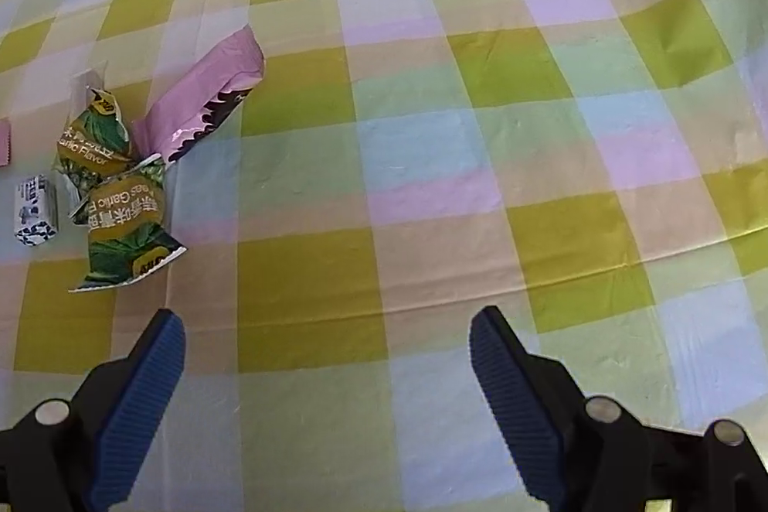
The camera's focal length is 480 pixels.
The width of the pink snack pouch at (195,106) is 1 inch.
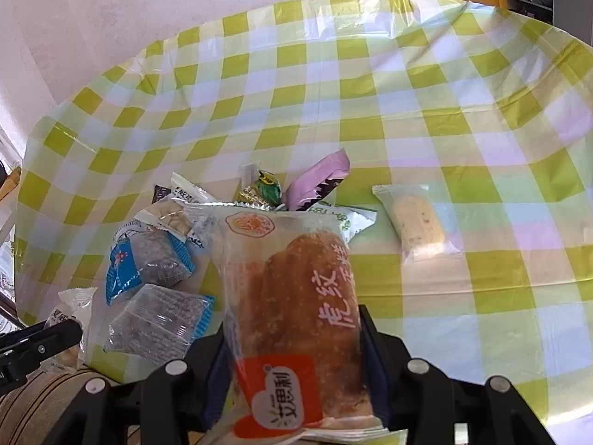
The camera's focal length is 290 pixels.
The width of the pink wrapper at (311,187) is 1 inch.
